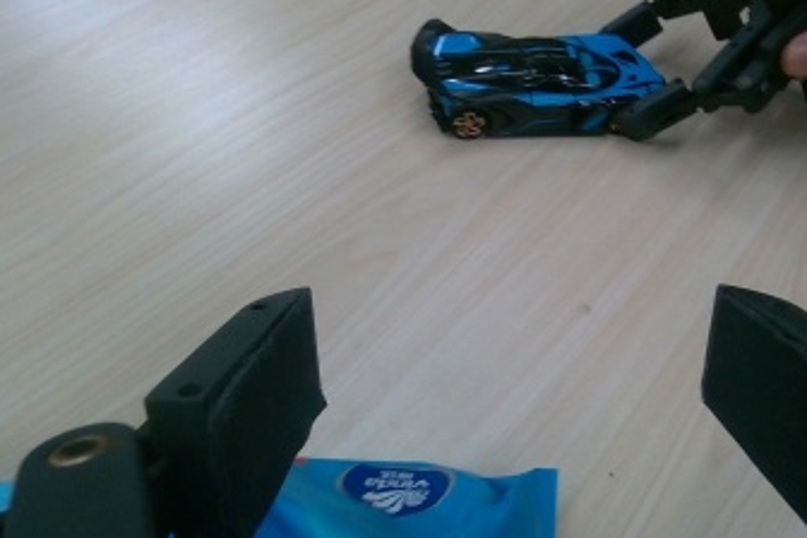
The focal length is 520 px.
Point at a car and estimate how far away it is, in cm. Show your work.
Pixel: (512, 85)
Edge pixels: (533, 136), (541, 36)
Apparent size = √((541 − 533)² + (136 − 36)²) = 100 px
Actual size ≈ 6.0 cm
Depth = focal length × actual size ÷ apparent size = 520 × 6.0 ÷ 100 = 31.2 cm
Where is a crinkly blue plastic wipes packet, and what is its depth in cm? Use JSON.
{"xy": [462, 529], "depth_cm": 15.2}
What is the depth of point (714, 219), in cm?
27.7
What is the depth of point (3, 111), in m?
0.293
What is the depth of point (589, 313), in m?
0.244
